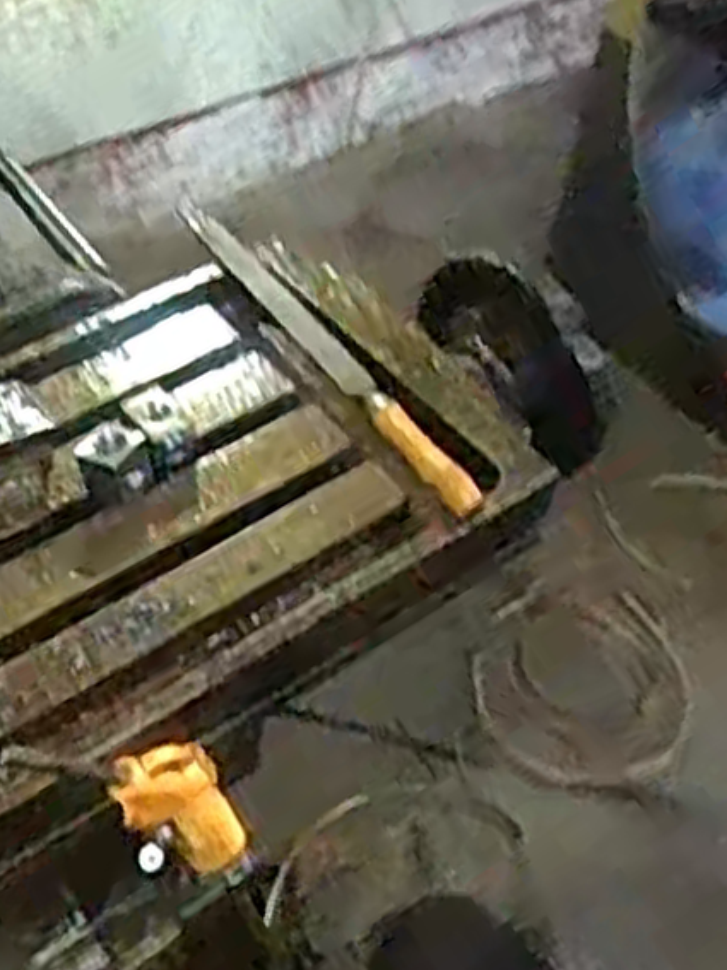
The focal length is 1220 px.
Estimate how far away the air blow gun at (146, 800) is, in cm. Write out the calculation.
Edges: (2, 764), (213, 757)
Real span ~ 9.4 cm
Apparent span = sqrt((213 - 2)**2 + (764 - 757)**2) = 211 px
Depth = focal length * real span / apparent span = 1220 * 9.4 / 211 = 54.4 cm
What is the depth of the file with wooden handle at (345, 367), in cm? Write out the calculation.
Edges: (191, 205), (474, 515)
Real span ~ 23.3 cm
Apparent span = sqrt((474 - 191)**2 + (515 - 205)**2) = 420 px
Depth = focal length * real span / apparent span = 1220 * 23.3 / 420 = 67.7 cm
